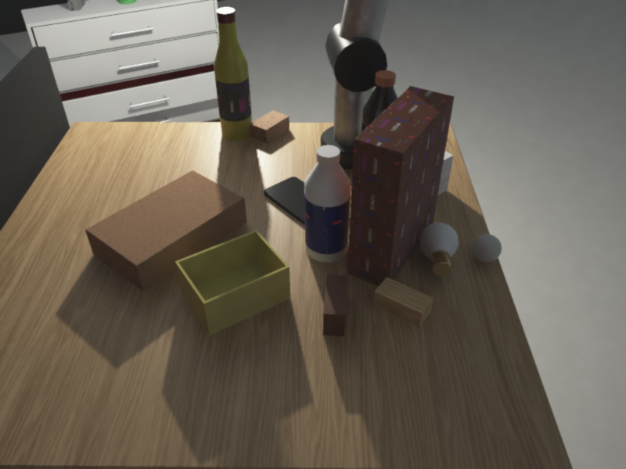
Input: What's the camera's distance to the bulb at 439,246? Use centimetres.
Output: About 78.8 centimetres.
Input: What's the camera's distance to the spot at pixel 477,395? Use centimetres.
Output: About 65.4 centimetres.
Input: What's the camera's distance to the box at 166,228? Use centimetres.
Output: About 80.9 centimetres.
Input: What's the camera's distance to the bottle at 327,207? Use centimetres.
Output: About 76.3 centimetres.
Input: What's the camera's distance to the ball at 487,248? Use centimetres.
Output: About 80.0 centimetres.
